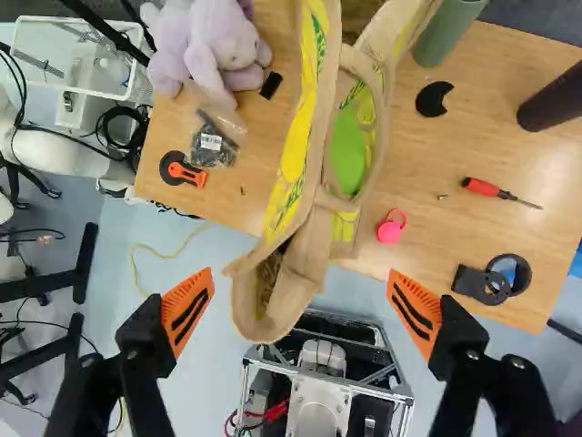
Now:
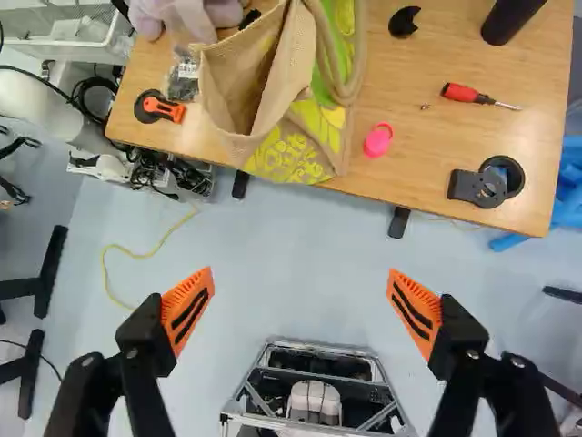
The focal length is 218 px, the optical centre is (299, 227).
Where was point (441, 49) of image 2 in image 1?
[470, 132]
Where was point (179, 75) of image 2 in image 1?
[202, 144]
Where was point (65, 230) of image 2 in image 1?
[96, 227]
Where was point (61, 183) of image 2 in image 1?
[89, 184]
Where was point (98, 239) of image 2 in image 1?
[127, 240]
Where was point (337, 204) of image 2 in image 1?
hidden
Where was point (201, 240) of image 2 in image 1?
[219, 249]
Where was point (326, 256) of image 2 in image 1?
[336, 274]
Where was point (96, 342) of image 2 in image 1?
hidden
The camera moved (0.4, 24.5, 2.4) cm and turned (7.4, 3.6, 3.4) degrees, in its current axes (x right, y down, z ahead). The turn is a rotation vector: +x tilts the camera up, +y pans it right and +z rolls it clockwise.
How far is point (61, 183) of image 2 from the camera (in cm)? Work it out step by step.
Match in image 1: (89, 184)
Lens distortion: too large to triangulate
Depth ≈ 129.1 cm
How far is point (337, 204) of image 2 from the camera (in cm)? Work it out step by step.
Match in image 1: hidden, so can't triangulate
Depth ≈ 112.2 cm
